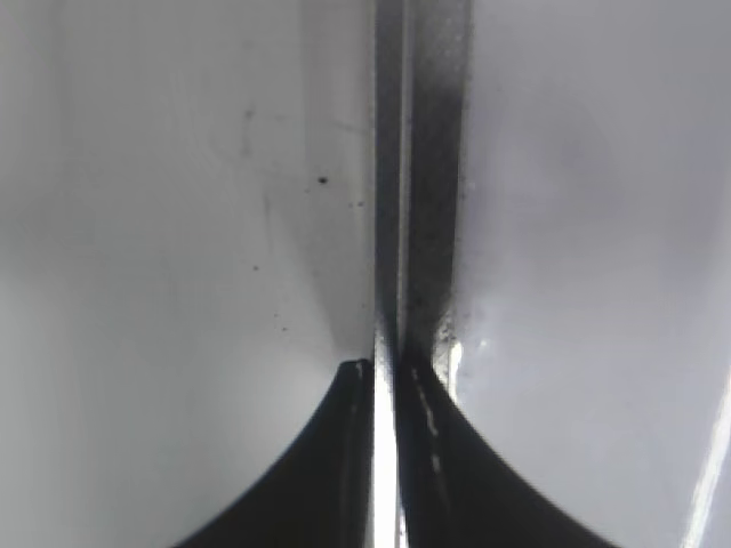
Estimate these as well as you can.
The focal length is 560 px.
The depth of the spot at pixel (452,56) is 10.1 centimetres.
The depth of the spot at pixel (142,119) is 10.7 centimetres.
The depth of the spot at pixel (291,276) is 11.9 centimetres.
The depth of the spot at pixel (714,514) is 14.0 centimetres.
